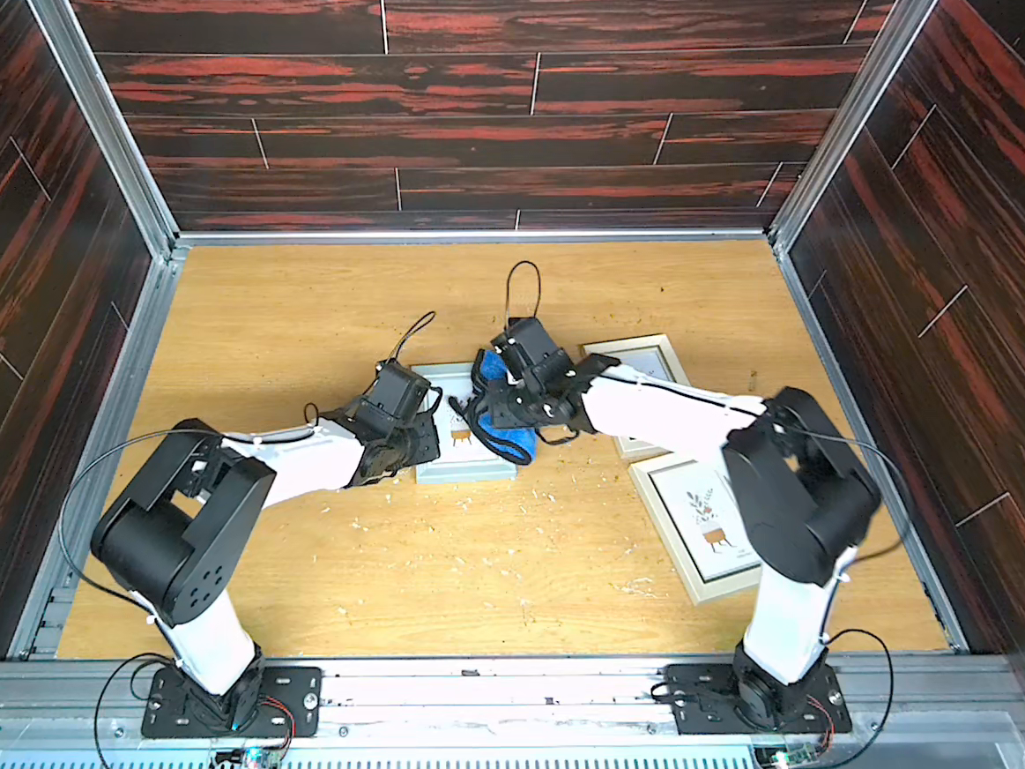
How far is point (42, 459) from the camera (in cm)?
90.1
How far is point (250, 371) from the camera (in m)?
1.047
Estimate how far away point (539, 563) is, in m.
0.854
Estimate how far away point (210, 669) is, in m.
0.603
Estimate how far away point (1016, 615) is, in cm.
76.0
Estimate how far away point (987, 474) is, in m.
0.790
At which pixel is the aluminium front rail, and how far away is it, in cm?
(16, 717), 74.3 cm
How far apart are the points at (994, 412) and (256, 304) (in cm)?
106.6
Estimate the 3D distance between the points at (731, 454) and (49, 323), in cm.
89.8
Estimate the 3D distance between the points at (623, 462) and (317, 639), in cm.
47.7
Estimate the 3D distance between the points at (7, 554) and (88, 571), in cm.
9.9
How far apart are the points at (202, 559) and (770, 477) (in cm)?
42.3
